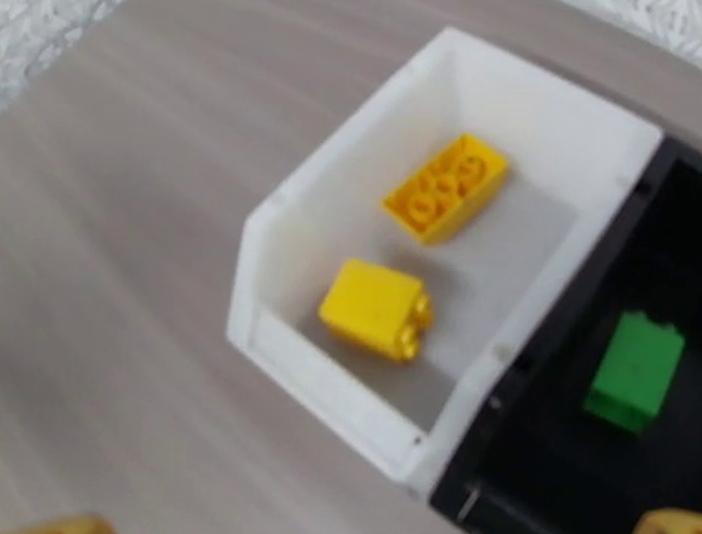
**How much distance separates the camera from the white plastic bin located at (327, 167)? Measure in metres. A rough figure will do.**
Estimated at 0.27 metres.

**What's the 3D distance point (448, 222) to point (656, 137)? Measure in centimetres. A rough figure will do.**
That's roughly 11 centimetres.

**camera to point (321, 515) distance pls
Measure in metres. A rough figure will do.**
Depth: 0.27 metres.

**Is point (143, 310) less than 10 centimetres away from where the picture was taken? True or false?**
False.

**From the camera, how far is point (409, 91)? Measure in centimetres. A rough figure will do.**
It's 28 centimetres away.

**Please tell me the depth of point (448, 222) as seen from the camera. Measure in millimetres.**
It's about 311 millimetres away.

